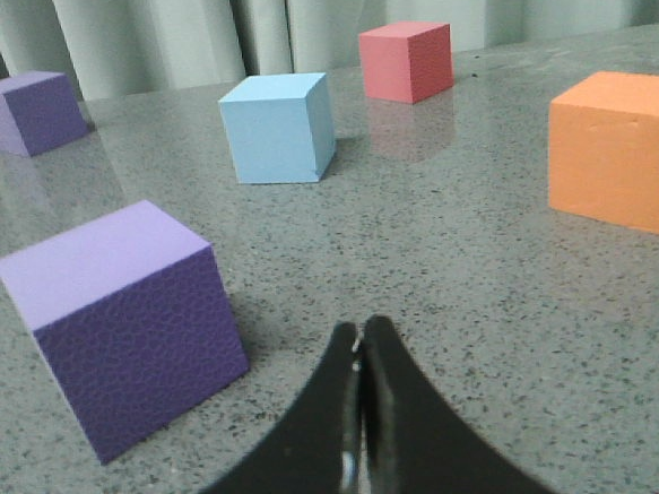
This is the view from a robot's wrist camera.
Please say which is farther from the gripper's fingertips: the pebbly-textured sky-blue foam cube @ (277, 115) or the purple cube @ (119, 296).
the pebbly-textured sky-blue foam cube
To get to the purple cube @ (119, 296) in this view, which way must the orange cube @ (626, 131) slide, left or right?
left
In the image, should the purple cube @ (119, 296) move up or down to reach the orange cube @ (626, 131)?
up
